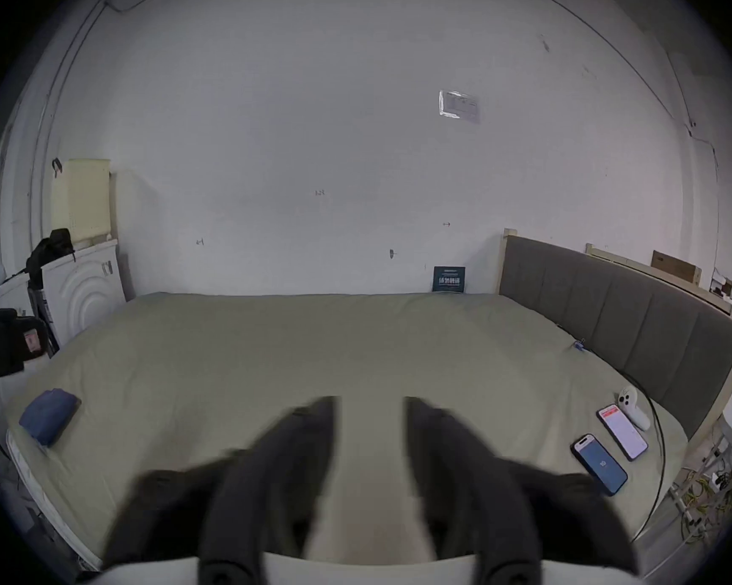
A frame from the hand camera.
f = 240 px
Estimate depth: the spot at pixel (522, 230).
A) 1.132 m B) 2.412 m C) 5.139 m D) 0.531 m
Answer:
A)
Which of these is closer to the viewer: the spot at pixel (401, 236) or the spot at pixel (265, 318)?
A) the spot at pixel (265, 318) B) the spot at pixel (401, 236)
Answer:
A)
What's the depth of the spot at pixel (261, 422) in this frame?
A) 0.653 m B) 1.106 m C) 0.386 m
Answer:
C)
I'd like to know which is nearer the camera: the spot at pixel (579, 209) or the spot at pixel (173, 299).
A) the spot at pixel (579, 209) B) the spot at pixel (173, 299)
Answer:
B)
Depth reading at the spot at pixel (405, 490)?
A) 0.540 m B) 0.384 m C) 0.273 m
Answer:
C)
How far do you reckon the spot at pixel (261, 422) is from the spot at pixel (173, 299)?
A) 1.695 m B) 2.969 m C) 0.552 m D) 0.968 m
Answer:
D)
